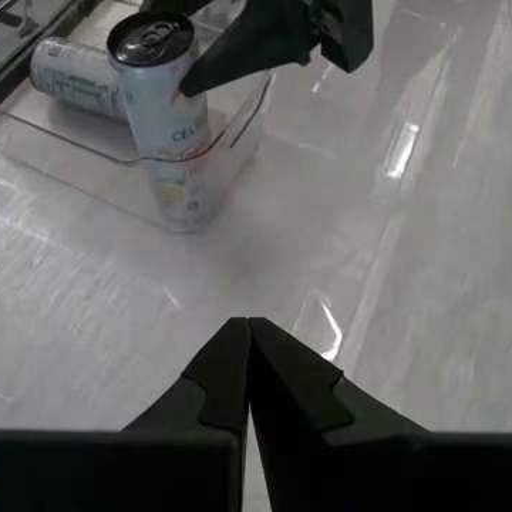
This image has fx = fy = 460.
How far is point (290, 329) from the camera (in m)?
0.346
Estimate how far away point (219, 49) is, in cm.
25.9
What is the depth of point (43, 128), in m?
0.452
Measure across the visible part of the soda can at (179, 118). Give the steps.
Actual size ≈ 4.9 cm
Opposite edges: (131, 127), (207, 114)
Size in pixels = √((207 - 131)² + (127 - 114)²) = 77 px
